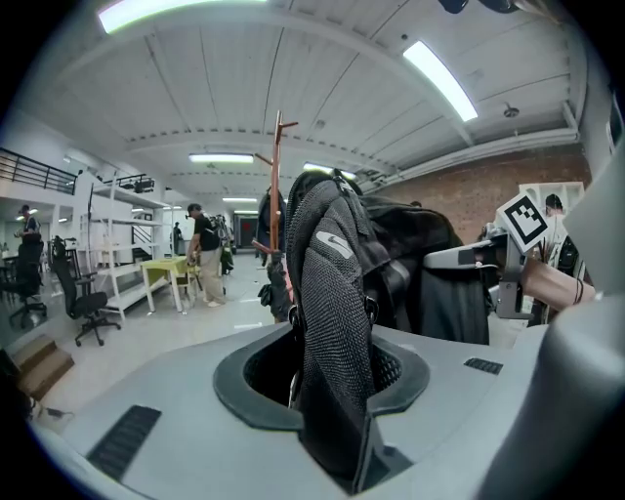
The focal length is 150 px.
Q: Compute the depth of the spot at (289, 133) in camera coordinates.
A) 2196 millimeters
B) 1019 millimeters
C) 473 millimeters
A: A
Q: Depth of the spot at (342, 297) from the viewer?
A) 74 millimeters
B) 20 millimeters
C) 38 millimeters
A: A
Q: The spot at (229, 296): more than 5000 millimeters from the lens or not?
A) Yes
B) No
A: B
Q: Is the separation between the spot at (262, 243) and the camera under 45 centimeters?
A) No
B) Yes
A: A
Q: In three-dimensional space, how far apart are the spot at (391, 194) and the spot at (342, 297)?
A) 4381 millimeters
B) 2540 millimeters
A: A
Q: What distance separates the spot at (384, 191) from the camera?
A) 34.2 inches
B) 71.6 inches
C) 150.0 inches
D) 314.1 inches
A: C
